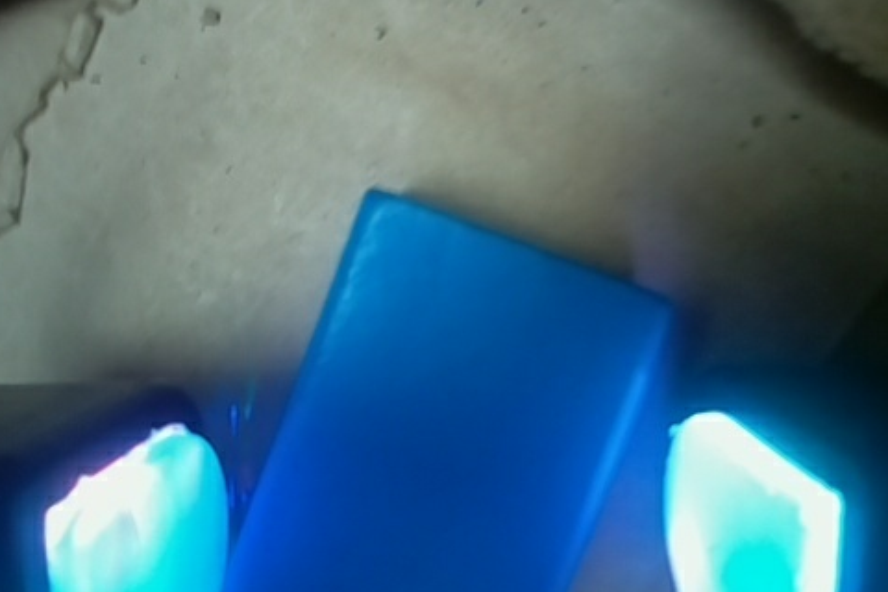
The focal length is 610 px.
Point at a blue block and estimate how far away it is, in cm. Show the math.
Location: (478, 370)
Edge pixels: (287, 409), (592, 523)
Size in the image = √((592 - 287)² + (523 - 409)²) = 326 px
True size ≈ 3.0 cm
Distance from the camera = focal length · true size / size in the image = 610 · 3.0 / 326 = 5.6 cm
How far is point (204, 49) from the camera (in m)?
0.072
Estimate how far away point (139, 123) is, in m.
0.074
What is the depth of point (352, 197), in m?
0.069
